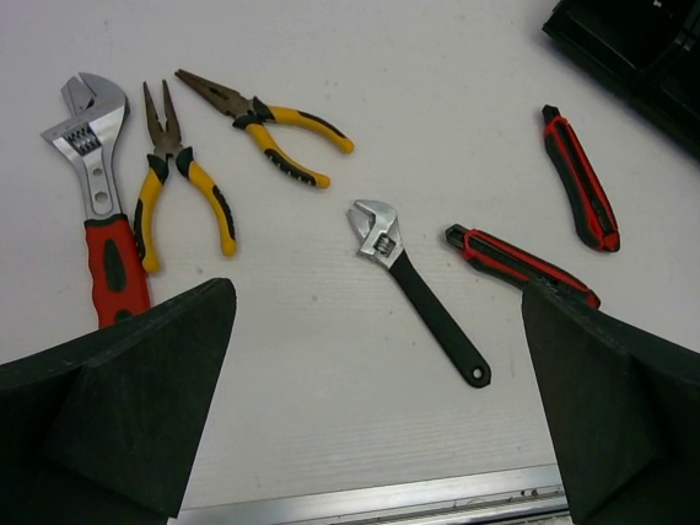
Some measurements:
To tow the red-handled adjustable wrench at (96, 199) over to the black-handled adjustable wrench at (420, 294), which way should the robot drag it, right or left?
right
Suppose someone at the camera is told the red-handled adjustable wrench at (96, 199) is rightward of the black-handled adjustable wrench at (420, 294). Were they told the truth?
no
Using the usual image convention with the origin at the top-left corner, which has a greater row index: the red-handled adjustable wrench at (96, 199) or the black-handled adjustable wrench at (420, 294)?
the black-handled adjustable wrench
